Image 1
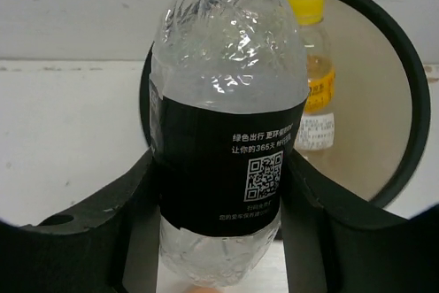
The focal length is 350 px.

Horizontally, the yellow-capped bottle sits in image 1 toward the right.
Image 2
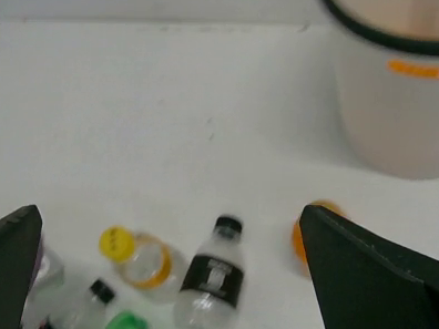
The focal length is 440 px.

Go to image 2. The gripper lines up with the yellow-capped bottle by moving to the left.
